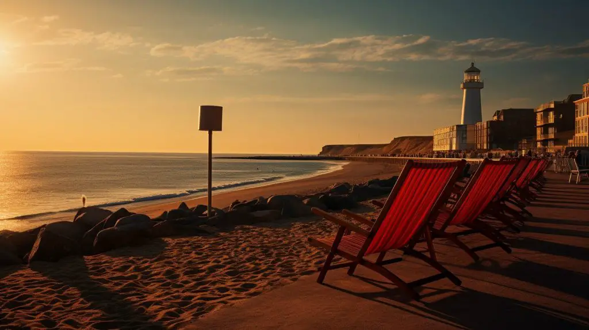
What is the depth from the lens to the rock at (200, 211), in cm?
995.3
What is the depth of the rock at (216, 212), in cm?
843.0
